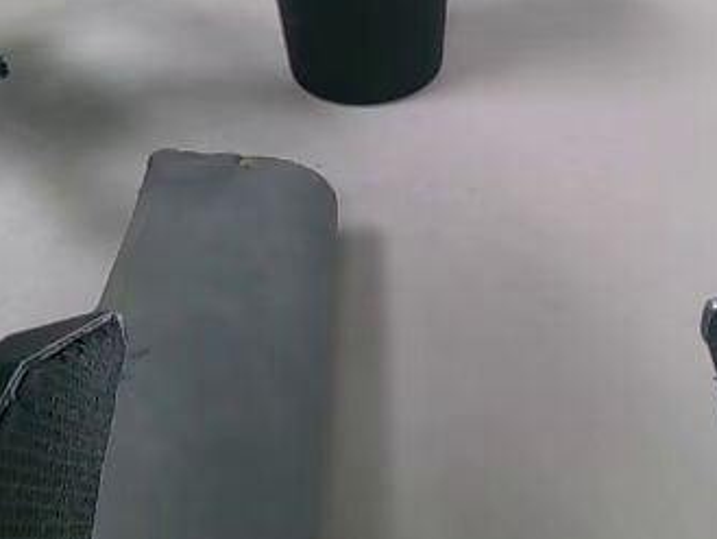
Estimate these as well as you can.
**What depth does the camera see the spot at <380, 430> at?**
around 19.6cm

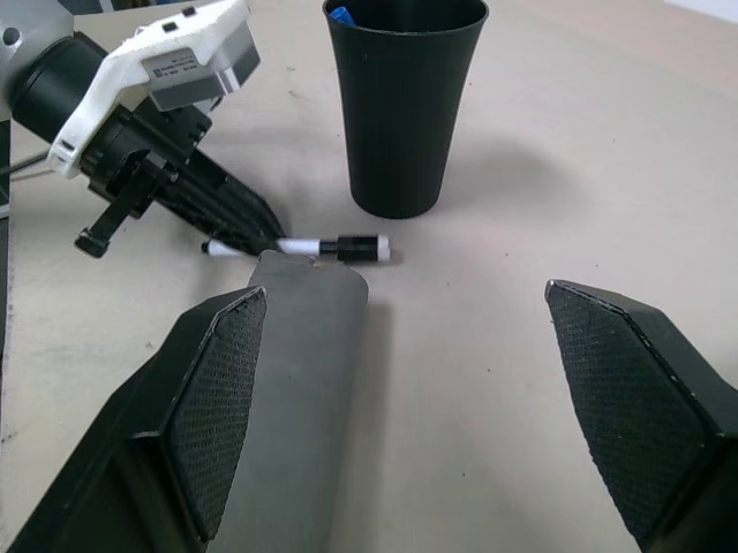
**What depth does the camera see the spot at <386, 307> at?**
around 21.9cm

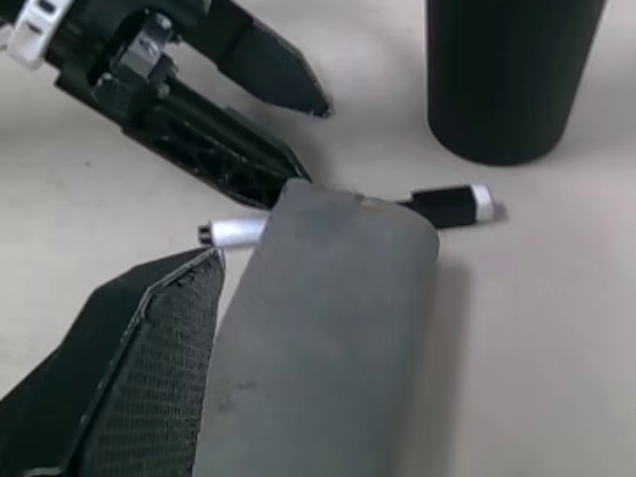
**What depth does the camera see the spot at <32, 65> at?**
around 22.6cm

